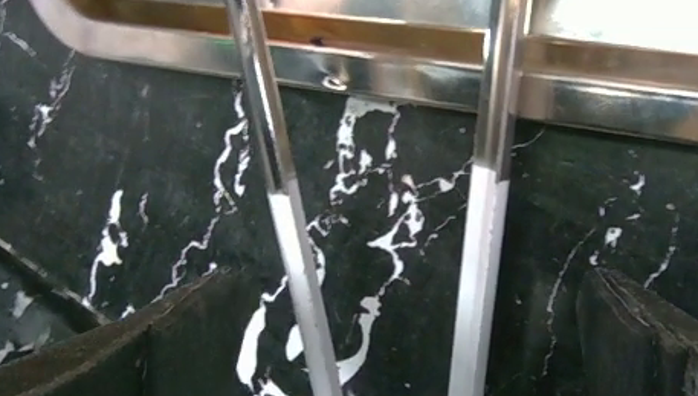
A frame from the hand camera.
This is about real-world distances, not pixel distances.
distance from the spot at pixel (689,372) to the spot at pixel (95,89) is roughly 20.6 centimetres
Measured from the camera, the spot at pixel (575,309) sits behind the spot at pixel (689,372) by 4.3 centimetres.
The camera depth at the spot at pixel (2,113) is 25.7 centimetres.
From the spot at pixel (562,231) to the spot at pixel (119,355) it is 10.3 centimetres.
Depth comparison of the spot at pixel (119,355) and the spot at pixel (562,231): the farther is the spot at pixel (562,231).
